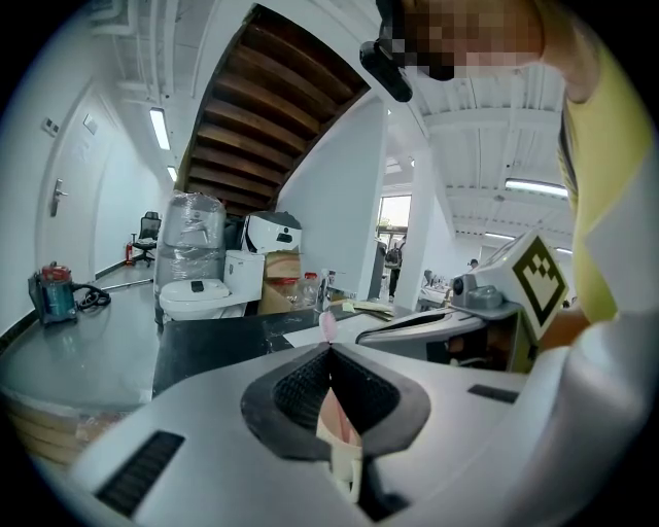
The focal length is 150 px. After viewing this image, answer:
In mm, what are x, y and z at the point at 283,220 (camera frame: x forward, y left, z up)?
(1429, 426, 425)

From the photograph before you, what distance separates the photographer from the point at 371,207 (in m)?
1.156

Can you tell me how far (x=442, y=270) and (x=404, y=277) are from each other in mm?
5012

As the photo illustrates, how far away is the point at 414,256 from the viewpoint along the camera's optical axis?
1.663 metres

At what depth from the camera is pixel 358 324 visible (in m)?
0.572

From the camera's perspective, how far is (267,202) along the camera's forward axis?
225.9cm

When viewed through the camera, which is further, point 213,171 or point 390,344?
point 213,171

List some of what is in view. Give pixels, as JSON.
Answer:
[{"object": "cup", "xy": [337, 425]}]

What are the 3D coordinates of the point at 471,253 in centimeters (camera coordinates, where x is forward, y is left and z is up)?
(451.4, -523.6, 41.7)

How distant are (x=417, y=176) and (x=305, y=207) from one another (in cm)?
145.7

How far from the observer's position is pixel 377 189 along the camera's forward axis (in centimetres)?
115.0

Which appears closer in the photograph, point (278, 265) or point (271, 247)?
point (278, 265)

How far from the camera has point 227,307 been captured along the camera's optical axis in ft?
3.381

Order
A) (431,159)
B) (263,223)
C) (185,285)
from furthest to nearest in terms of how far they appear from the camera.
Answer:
(431,159), (263,223), (185,285)

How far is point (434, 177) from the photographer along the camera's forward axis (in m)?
1.562

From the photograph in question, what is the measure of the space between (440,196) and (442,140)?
1.317 metres

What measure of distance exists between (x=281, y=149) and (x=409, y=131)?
152.8cm

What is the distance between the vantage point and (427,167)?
1.537 meters
